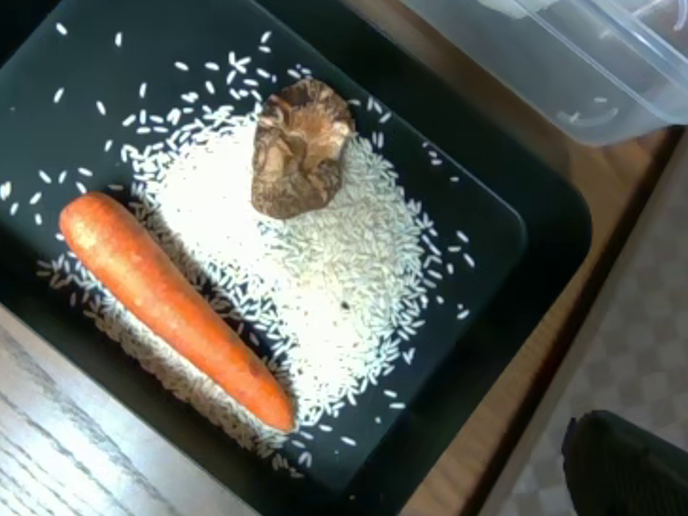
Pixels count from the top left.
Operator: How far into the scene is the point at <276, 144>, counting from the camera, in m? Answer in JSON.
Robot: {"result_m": 0.264}
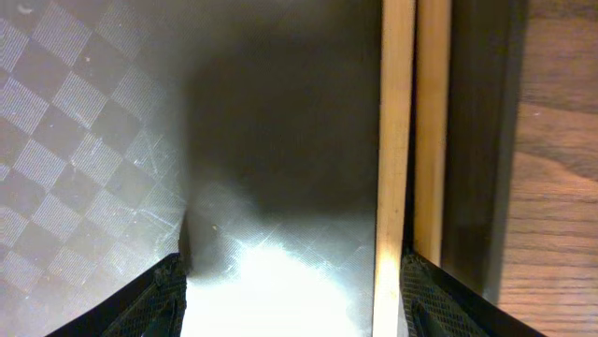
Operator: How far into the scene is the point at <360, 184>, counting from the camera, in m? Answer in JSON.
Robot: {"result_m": 0.096}
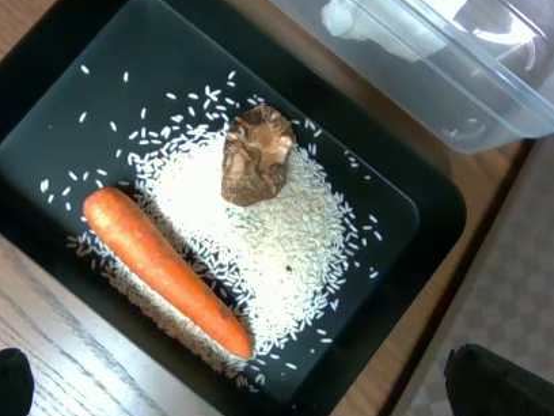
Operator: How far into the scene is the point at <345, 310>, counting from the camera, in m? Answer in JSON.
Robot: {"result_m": 0.289}
